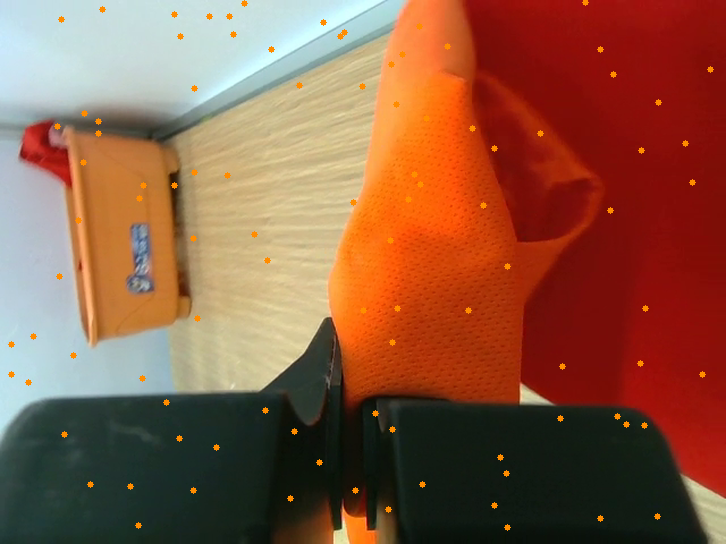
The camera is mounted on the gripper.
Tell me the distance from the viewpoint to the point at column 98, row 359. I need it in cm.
approx. 97.3 centimetres
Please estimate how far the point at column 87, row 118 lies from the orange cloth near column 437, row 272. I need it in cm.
approx. 93.5 centimetres
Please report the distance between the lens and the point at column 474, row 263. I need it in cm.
approx. 9.1 centimetres
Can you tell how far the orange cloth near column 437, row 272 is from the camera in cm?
approx. 9.2 centimetres
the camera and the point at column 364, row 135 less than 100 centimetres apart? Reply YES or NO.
YES
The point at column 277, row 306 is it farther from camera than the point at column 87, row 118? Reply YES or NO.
NO
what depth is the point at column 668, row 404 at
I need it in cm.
approx. 17.1 centimetres
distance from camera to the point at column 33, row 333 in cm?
approx. 89.1 centimetres
